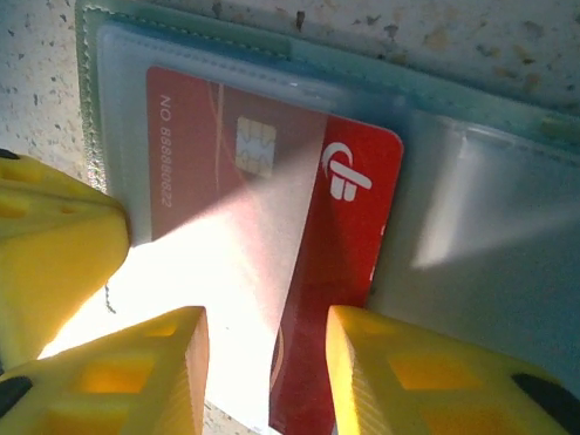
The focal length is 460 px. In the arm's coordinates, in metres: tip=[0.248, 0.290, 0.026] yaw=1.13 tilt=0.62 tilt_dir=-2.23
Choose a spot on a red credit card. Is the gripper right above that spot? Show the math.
Red credit card: pixel (354, 224)
Where the gripper would land: (290, 306)
Error right in the image ≈ 0.014 m
Error up in the image ≈ 0.024 m
Image right, in the arm's axes = (cos(yaw), sin(yaw)) = (cos(1.13), sin(1.13)) = (0.427, 0.904)
Image up, in the arm's axes = (-sin(yaw), cos(yaw)) = (-0.904, 0.427)
Move = error right · image right + error up · image up = 0.014 · (0.427, 0.904) + 0.024 · (-0.904, 0.427) = (-0.016, 0.023) m
Goal = tip + move = (0.248, 0.290) + (-0.016, 0.023) = (0.232, 0.313) m
Length of the move = √((-0.016)² + 0.023²) = 0.028 m
Lined up (within 0.02 m)? 0.028 ≥ 0.02, so no
